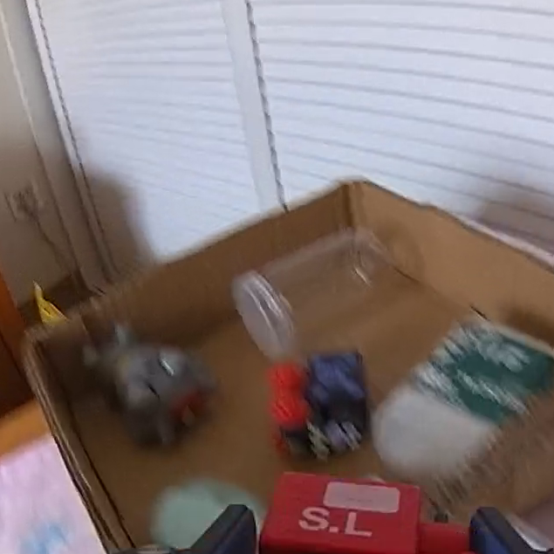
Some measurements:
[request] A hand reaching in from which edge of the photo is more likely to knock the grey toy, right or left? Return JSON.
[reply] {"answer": "left"}
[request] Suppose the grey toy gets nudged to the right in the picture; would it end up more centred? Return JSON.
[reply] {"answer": "yes"}
